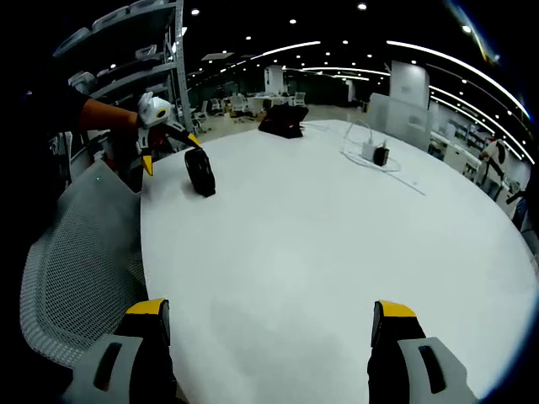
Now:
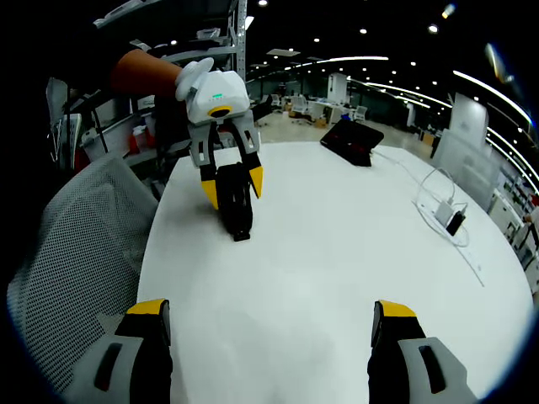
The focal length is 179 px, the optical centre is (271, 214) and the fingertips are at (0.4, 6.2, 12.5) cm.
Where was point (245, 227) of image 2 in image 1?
[212, 189]
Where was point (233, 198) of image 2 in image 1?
[199, 166]
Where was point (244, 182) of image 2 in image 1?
[204, 155]
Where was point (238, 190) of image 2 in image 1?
[201, 160]
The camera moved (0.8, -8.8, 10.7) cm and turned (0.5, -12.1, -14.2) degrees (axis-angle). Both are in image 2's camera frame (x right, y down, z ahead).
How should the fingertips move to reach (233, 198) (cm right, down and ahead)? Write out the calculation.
Match in image 1: (199, 166)
Lens distortion: too large to triangulate
Depth by eye ≈ 23.7 cm
Right of the camera = (x - centre x) * depth / focal length = (233 - 271) * 23.7 / 179 = -5.0 cm
Down from the camera = (y - centre y) * depth / focal length = (198 - 214) * 23.7 / 179 = -2.1 cm
From the fingertips = (right, down, depth) - fingertips = (-5.0, -2.1, 23.7) - (0.4, 6.2, 12.5) = (-5.4, -8.3, 11.2) cm
Would closing now pinch that exact spot? no
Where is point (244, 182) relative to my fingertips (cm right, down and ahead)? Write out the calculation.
Match in image 1: (204, 155)
Lens distortion: too large to triangulate
Depth by eye ≈ 24.2 cm
Right of the camera = (x - centre x) * depth / focal length = (244 - 271) * 24.2 / 179 = -3.7 cm
Down from the camera = (y - centre y) * depth / focal length = (182 - 214) * 24.2 / 179 = -4.3 cm
From the fingertips = (right, down, depth) - fingertips = (-3.7, -4.3, 24.2) - (0.4, 6.2, 12.5) = (-4.1, -10.5, 11.7) cm
Would closing now pinch that exact spot? no
